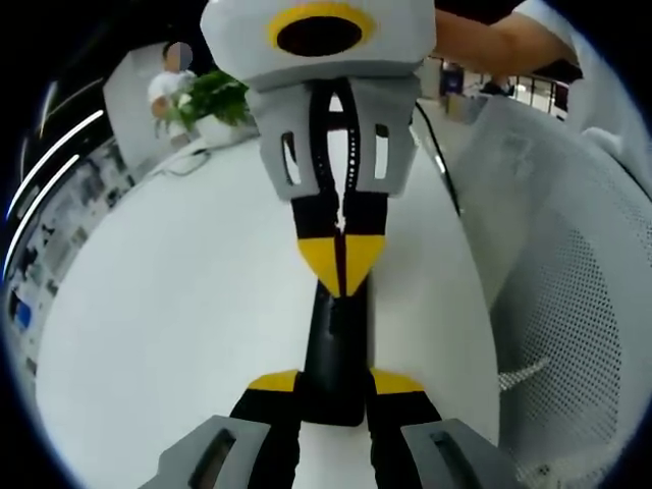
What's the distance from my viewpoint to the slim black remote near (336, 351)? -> 12.5 centimeters.
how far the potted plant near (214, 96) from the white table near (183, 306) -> They're about 57.7 centimeters apart.
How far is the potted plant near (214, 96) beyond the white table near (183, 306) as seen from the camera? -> 21.8 centimeters, approximately.
